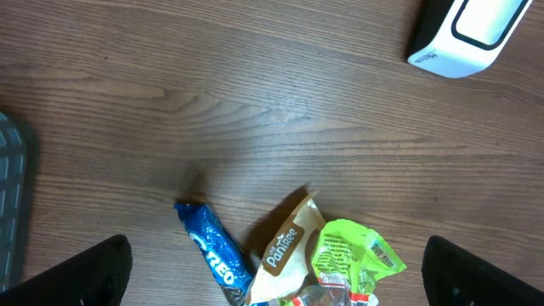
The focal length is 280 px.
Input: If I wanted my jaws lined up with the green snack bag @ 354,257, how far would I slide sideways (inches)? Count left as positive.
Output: -3.6
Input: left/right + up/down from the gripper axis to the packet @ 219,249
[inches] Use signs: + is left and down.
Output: [+2.5, +6.8]
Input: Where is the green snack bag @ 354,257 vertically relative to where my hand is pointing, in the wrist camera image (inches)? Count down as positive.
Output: +6.7
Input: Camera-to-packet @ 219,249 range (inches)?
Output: 12.9
